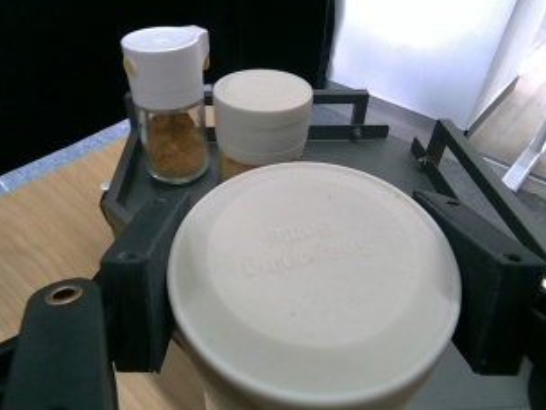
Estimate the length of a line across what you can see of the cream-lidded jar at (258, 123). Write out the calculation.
True size ≈ 4.9 cm
Opposite edges: (215, 126), (308, 120)
Apparent size = √((308 − 215)² + (126 − 120)²) = 93 px
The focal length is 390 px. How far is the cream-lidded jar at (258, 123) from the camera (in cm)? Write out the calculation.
Depth = focal length × true size ÷ apparent size = 390 × 4.9 ÷ 93 = 20.5 cm
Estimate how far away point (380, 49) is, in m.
1.88
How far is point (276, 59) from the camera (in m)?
1.61
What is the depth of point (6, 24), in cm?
100.5
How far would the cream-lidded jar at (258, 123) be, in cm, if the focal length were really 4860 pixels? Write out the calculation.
Depth = focal length × true size ÷ apparent size = 4860 × 4.9 ÷ 93 = 256.1 cm
